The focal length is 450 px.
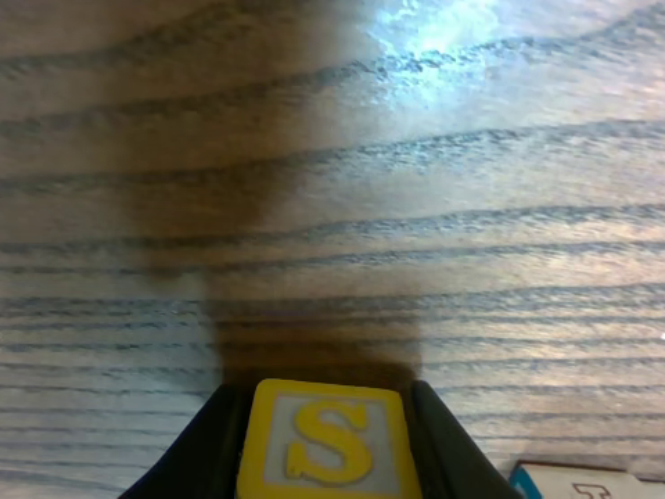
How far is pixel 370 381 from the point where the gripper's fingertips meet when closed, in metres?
0.01

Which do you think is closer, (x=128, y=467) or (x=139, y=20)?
(x=139, y=20)

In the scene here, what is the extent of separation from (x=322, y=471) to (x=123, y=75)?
0.232 feet

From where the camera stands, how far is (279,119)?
2.97 inches

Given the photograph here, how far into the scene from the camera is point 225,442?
0.241ft

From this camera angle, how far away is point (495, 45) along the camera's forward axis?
0.07 meters

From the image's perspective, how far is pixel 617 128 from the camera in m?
0.08

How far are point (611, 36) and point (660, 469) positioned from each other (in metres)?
0.11

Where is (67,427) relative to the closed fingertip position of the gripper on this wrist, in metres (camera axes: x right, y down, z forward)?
(-0.053, 0.005, 0.000)

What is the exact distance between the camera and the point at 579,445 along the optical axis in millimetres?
112

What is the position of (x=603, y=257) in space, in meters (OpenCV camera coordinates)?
(0.054, 0.002, 0.092)

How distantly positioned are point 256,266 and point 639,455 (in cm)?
10.7

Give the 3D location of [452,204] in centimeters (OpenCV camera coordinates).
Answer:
(2.2, -0.8, 8.4)

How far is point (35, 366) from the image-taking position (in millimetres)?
89

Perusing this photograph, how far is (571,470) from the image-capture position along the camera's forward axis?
11.3cm

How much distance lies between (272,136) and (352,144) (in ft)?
0.05

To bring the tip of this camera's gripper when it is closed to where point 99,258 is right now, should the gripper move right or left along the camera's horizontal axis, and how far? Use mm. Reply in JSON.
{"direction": "left", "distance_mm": 38}

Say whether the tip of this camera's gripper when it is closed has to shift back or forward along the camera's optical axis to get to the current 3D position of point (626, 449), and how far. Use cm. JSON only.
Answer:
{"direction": "forward", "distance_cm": 1.9}

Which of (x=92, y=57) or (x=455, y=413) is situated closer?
(x=92, y=57)

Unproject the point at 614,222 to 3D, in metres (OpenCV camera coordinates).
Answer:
(0.054, -0.005, 0.089)

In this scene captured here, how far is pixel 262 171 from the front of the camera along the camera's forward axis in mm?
78

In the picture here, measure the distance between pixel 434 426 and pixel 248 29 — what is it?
7.1 cm

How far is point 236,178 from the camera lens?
0.258 feet

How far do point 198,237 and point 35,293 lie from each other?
3.4cm
